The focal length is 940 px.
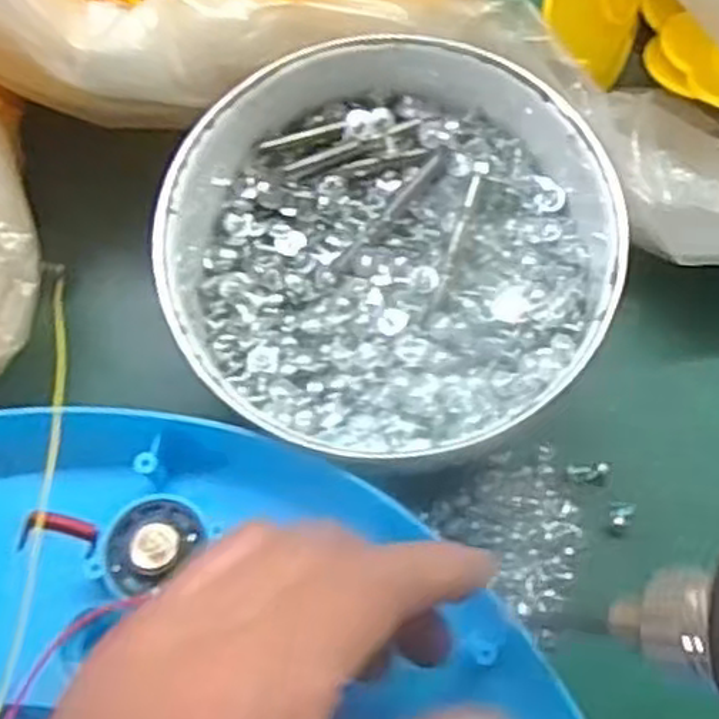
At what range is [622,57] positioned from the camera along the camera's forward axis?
0.363 m

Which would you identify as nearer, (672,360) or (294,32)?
(294,32)

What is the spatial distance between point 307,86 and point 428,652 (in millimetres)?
196

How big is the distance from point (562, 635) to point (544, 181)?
0.154 meters

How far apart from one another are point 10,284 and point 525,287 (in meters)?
0.168

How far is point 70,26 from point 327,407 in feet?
0.454

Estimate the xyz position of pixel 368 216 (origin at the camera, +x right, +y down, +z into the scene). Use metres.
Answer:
(0.003, -0.051, 0.333)

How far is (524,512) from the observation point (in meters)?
0.314

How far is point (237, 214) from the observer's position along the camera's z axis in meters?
0.332

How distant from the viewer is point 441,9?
1.020ft

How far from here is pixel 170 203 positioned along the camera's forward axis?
0.293m

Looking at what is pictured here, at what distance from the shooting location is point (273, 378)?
313mm

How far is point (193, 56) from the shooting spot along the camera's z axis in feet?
0.969

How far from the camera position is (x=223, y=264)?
328 millimetres

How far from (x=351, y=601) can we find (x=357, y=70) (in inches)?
8.04

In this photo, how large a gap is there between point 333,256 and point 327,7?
0.083m

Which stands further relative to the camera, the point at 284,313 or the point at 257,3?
the point at 284,313

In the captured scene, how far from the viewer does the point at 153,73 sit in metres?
0.290

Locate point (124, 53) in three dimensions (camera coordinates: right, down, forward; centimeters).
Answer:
(-6.9, -9.1, 28.1)

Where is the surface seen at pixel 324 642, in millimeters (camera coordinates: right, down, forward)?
(-7, 57, 195)
